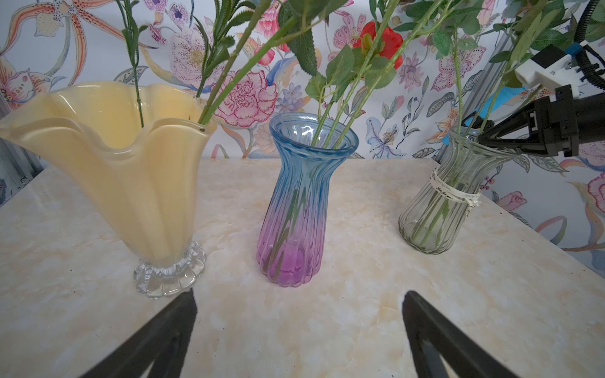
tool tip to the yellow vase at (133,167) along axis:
8.8 centimeters.
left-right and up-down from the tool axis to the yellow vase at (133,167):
Left by 12.7 centimeters, then up by 2.6 centimeters.
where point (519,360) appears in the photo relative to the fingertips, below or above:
Below.
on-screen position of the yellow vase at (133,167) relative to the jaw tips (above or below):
Above.
